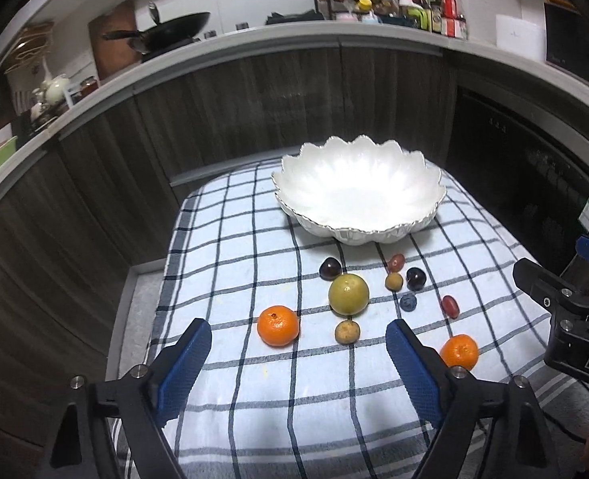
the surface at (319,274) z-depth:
331 mm
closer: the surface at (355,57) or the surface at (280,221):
the surface at (280,221)
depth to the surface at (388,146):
451 mm
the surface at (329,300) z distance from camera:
299 mm
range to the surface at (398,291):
292 mm
